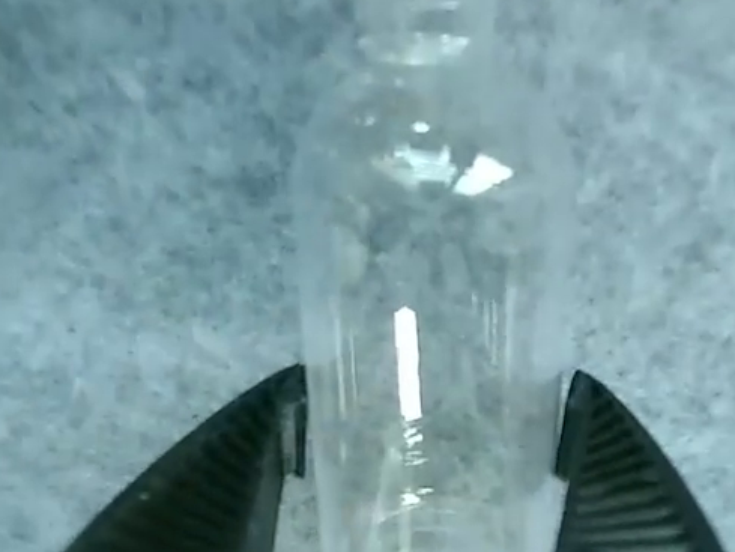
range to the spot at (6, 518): 0.146 metres.
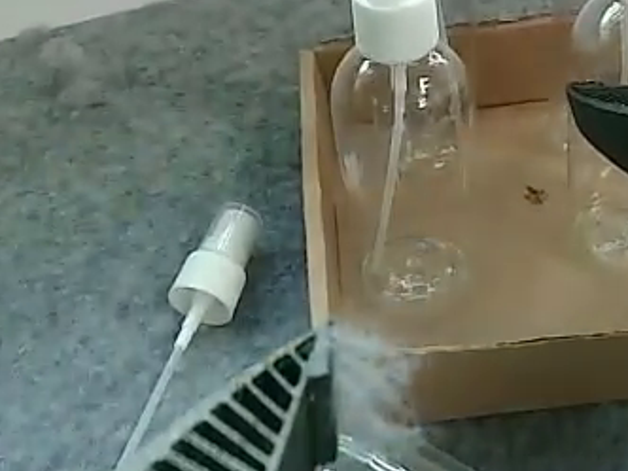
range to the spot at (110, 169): 0.363 metres.
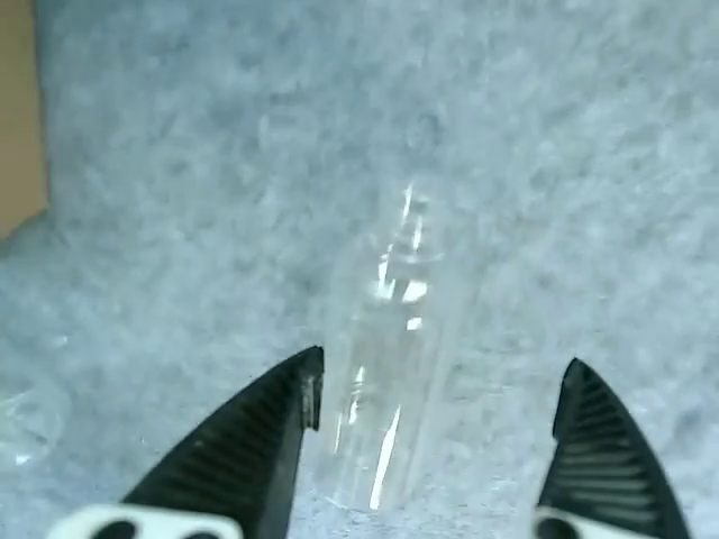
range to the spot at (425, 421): 0.203 metres.
